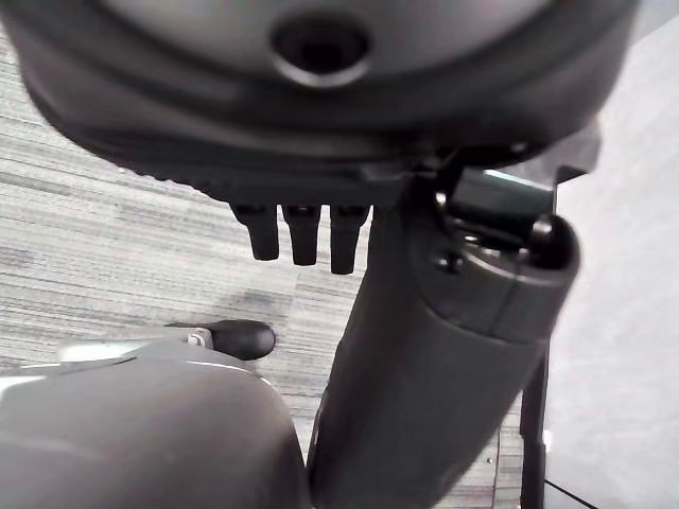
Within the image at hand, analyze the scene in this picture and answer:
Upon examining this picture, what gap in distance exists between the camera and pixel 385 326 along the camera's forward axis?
0.226 feet

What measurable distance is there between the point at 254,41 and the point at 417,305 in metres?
0.048

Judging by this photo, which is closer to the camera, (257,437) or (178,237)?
(257,437)

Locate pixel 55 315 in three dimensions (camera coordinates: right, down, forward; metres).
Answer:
(-0.480, 0.085, 0.542)

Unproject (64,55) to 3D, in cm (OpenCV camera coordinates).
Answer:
(-3.3, -2.5, 3.8)

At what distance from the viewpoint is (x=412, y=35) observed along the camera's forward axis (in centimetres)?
3.5

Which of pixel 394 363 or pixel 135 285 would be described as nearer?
pixel 394 363

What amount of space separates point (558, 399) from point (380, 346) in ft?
2.482

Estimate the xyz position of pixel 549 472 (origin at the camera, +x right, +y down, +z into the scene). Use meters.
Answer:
(0.417, 0.413, 0.637)

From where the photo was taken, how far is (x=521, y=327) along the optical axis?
0.057 metres

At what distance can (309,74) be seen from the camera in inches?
1.55

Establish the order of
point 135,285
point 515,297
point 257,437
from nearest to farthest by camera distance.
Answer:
point 515,297 → point 257,437 → point 135,285

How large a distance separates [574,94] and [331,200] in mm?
39

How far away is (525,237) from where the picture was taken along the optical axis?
0.181 ft

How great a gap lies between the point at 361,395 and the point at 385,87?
2.67 inches

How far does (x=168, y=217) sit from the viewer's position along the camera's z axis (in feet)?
1.924

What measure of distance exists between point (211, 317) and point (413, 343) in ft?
1.912

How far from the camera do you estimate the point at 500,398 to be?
0.205 feet

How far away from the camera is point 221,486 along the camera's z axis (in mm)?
155

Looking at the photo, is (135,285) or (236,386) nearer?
(236,386)

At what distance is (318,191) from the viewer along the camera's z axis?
0.058 meters

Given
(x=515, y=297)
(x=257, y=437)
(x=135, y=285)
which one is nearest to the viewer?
(x=515, y=297)
